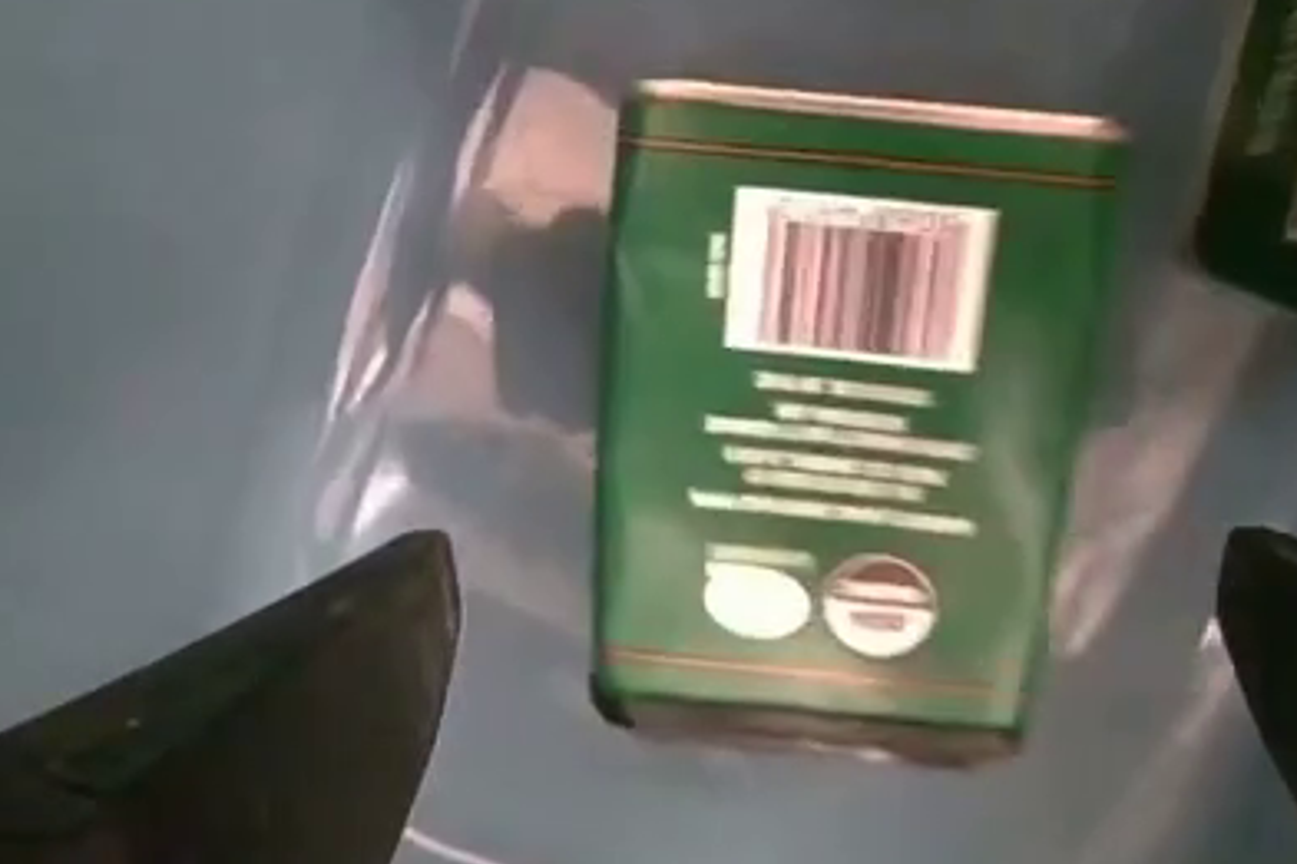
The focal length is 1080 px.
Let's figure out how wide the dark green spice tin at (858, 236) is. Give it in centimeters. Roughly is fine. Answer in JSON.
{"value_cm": 6}
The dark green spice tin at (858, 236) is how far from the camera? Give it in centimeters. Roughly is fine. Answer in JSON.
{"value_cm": 13}
